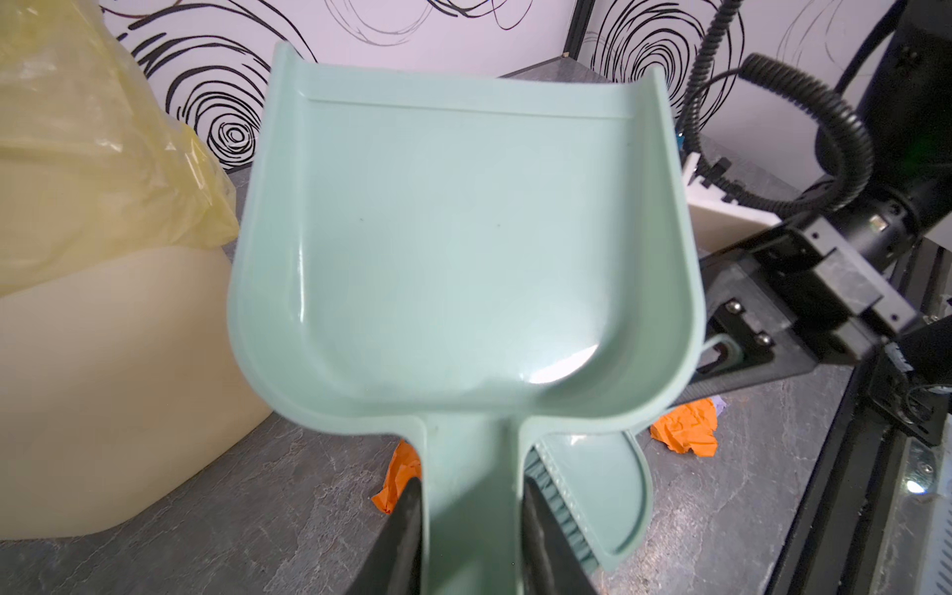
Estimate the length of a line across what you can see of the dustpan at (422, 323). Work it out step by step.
Physical span ≈ 13.4 cm
Edges: (228, 309), (700, 343)
Apparent span = √((700 − 228)² + (343 − 309)²) = 473 px
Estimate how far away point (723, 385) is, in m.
0.181
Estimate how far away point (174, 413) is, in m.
0.203
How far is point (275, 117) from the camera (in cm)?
11.5
